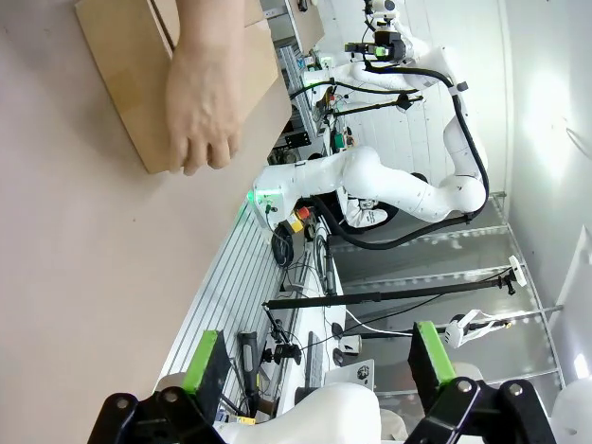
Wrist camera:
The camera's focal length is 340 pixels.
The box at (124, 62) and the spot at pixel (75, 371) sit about 374 millimetres from each other.
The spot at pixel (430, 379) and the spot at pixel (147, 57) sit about 421 millimetres from each other.
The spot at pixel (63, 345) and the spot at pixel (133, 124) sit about 295 millimetres from each other.
